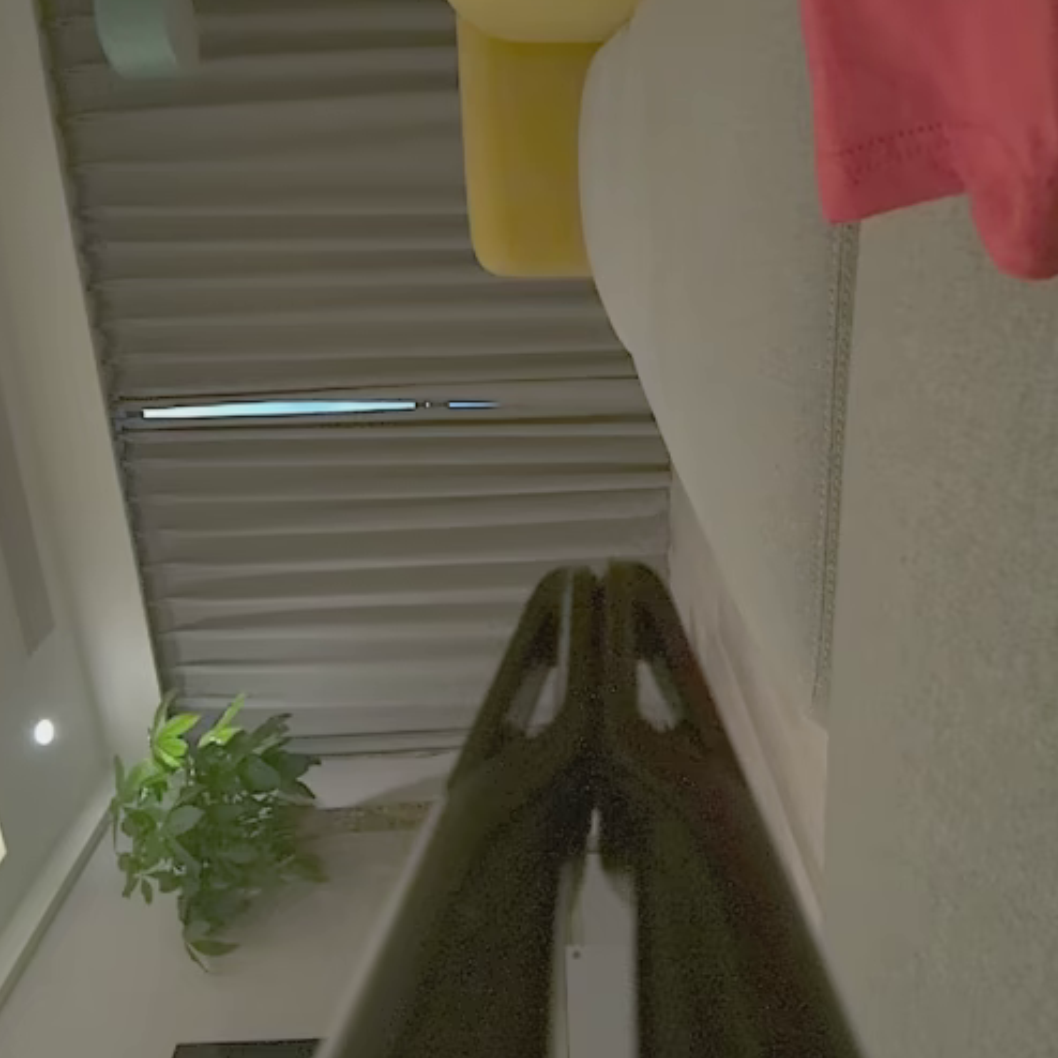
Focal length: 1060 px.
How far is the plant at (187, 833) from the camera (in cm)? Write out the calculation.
True span ~ 57.9 cm
Edges: (115, 840), (298, 823)
Apparent span = sqrt((298 - 115)**2 + (840 - 823)**2) = 184 px
Distance = focal length * true span / apparent span = 1060 * 57.9 / 184 = 333.6 cm
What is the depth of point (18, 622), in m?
3.644
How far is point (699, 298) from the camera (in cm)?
79.4
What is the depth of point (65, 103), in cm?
342.1
